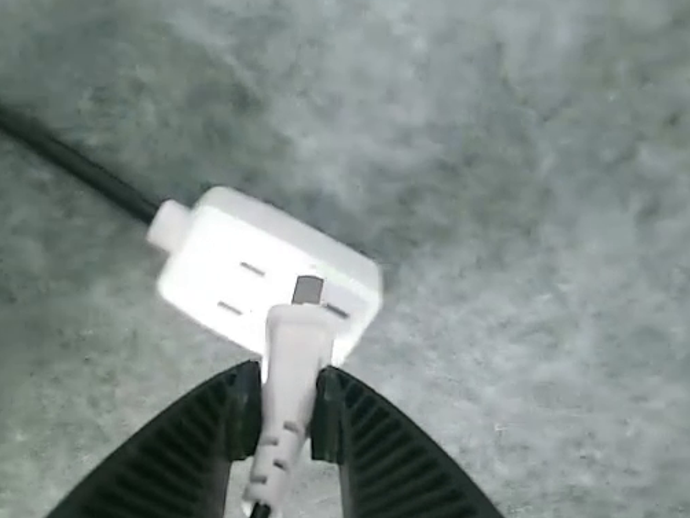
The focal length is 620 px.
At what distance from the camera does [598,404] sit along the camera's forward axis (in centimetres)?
18.3

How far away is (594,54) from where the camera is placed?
0.141m

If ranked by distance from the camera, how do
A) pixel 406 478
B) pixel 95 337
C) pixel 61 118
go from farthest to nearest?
pixel 95 337
pixel 61 118
pixel 406 478

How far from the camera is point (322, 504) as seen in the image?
0.201 meters

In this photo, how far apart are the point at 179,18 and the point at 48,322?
91mm

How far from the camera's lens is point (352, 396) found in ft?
0.381

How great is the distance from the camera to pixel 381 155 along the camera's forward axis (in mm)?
151

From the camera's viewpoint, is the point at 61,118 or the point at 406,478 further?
the point at 61,118

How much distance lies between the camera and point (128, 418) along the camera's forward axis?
186 mm

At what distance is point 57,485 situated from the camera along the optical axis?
0.197m

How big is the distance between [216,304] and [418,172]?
0.058 m

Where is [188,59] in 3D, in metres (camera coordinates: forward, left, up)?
(0.141, 0.035, 0.045)

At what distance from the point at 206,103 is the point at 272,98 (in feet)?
0.051

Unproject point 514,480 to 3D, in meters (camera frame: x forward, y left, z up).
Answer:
(0.196, -0.054, -0.070)

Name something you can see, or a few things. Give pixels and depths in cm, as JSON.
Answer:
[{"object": "white two-prong plug", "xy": [296, 341], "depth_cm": 12.0}, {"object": "white outlet socket", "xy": [250, 275], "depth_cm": 14.3}]

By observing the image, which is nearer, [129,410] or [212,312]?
[212,312]

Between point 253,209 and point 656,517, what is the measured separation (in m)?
0.166

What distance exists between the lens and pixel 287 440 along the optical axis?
0.112m
